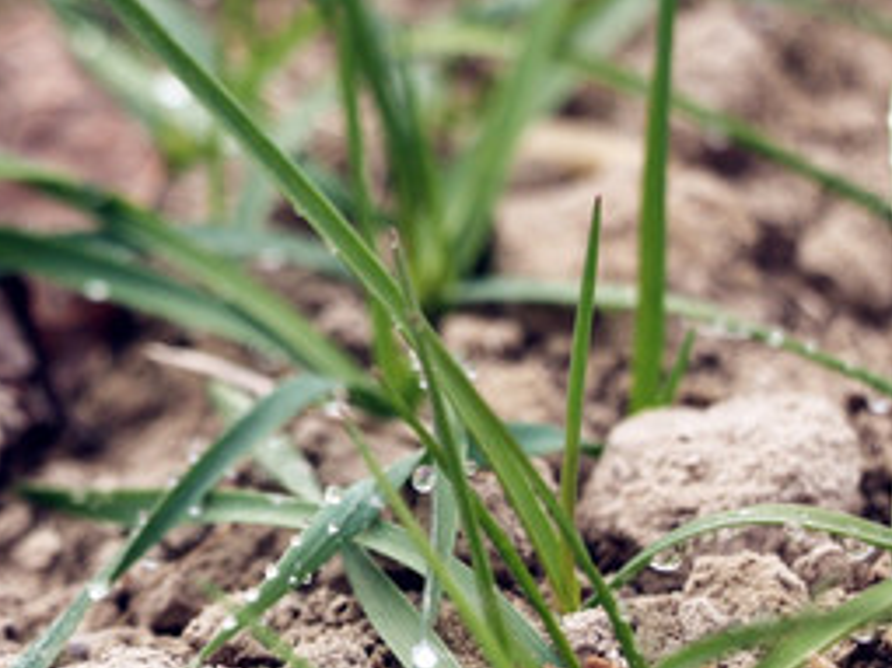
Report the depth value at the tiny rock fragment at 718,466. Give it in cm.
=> 23.0
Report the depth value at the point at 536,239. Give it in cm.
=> 27.1
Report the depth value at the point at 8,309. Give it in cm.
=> 27.1
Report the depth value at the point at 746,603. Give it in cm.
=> 21.8
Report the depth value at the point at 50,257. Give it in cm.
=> 25.7
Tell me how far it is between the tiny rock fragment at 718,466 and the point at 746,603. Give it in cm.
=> 1.6
